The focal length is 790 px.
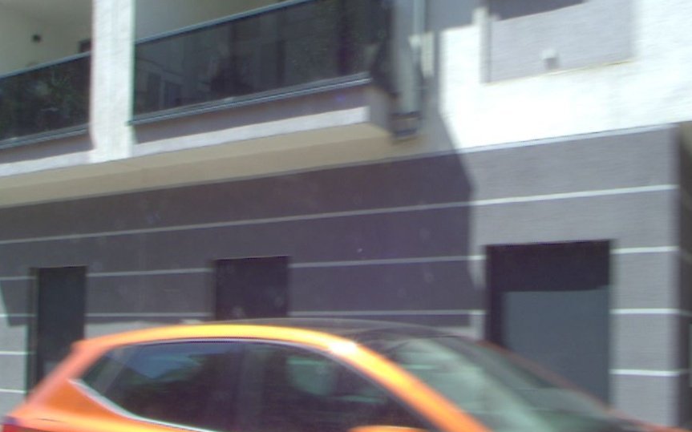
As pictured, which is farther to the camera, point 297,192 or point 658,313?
point 297,192

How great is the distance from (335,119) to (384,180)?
0.79 m

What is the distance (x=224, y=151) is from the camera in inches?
354

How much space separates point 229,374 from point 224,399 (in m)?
0.10

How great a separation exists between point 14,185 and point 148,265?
2884 mm

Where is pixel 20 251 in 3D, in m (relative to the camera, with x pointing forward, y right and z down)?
(11.18, -4.58, 0.49)

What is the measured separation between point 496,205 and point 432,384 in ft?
15.7

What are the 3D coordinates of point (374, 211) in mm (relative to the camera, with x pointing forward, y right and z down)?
(8136, 301, -39)

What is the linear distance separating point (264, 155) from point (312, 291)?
1663mm

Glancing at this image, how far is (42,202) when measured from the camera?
36.2 feet

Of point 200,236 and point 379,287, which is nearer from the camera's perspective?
point 379,287

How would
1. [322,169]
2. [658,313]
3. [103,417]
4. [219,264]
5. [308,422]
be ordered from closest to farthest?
[103,417] < [308,422] < [658,313] < [322,169] < [219,264]

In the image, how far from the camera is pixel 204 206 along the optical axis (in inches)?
370

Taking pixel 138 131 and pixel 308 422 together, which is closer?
pixel 308 422

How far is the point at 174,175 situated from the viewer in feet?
31.9

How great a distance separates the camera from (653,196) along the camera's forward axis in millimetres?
6684

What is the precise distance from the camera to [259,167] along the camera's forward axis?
9.04m

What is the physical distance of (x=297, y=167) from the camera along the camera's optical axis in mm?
8754

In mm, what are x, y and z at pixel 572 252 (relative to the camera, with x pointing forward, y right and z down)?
(7069, 2051, 323)

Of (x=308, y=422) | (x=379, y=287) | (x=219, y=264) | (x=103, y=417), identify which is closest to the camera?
(x=103, y=417)

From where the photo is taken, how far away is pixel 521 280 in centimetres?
729

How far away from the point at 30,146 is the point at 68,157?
80 centimetres

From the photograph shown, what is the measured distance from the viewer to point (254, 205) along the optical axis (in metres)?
8.99
